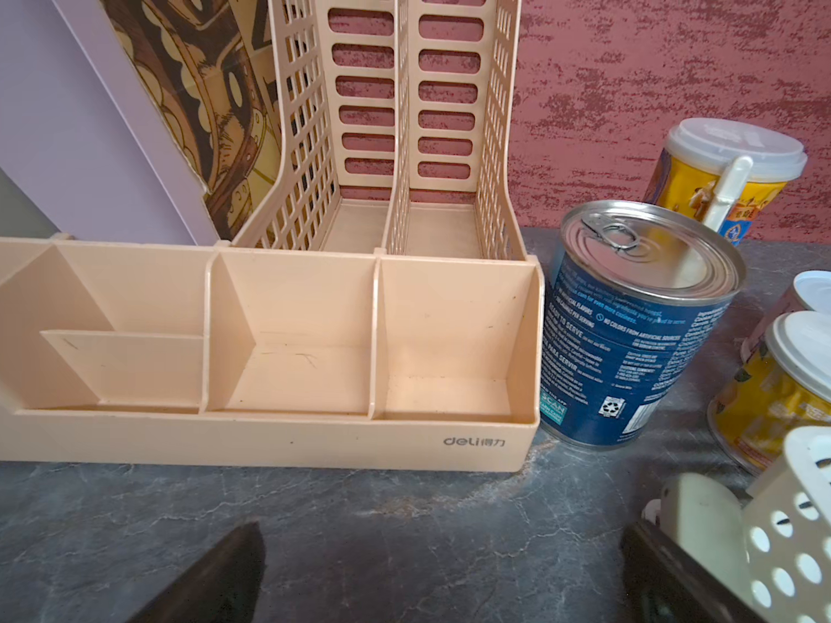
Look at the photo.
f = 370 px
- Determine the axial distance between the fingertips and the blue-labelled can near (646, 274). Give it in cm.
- 10.0 cm
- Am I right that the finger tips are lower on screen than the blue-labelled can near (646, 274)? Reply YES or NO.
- YES
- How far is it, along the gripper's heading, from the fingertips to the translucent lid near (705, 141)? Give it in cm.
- 15.1 cm
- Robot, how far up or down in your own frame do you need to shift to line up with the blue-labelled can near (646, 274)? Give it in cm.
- up: 3.2 cm
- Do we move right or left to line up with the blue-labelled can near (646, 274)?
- right
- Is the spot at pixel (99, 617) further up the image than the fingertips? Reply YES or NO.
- NO
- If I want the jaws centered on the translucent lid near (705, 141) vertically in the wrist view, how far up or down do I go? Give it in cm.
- up: 8.2 cm
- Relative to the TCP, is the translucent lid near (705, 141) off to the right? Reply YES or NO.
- YES
